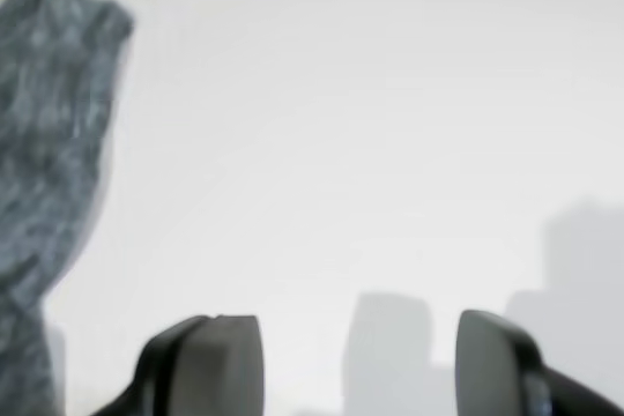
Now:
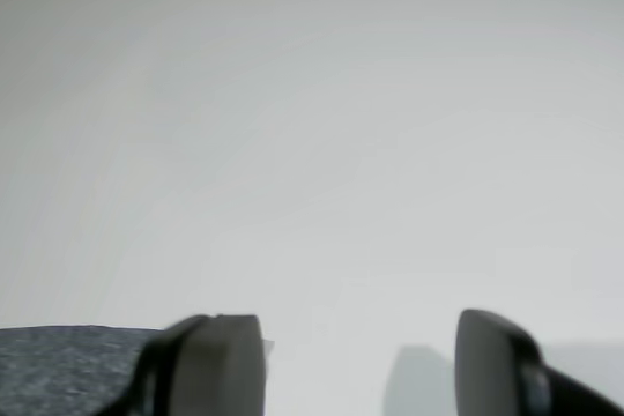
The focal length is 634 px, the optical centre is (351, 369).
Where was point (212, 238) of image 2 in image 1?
out of view
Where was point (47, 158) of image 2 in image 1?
out of view
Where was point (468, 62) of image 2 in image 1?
out of view
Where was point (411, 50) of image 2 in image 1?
out of view
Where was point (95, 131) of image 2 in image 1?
out of view
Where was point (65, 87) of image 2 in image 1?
out of view
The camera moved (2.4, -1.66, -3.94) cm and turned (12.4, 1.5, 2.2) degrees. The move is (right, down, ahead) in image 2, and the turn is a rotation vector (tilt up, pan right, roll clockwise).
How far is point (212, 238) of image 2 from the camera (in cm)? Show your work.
Match in image 1: out of view, so can't triangulate
Estimated depth ≈ 24.7 cm
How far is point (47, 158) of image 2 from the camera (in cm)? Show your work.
Match in image 1: out of view, so can't triangulate
Estimated depth ≈ 27.5 cm
